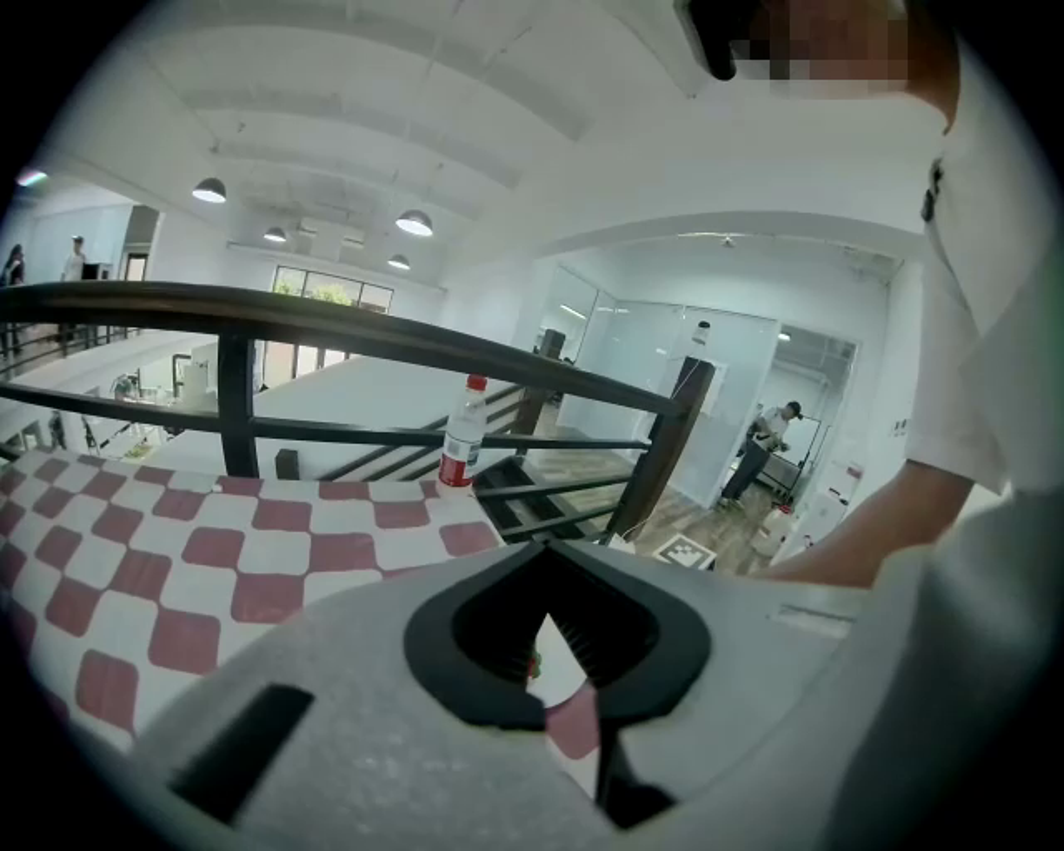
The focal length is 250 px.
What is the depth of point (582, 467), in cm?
300.8
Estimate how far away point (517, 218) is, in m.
2.868
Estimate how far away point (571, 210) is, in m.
2.088
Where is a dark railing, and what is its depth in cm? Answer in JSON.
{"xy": [541, 373], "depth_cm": 62.9}
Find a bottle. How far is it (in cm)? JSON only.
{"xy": [467, 424], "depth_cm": 41.6}
